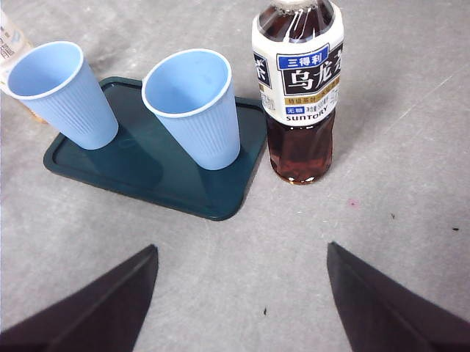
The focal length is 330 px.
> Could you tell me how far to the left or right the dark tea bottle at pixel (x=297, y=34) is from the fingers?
Right by 0.033 m
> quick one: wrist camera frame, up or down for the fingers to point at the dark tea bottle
Up
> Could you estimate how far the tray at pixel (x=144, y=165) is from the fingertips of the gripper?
0.289 m
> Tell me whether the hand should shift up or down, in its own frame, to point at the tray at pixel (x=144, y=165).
Down
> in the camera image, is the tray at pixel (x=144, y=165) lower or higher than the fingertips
Higher
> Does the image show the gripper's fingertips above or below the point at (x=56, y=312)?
Above
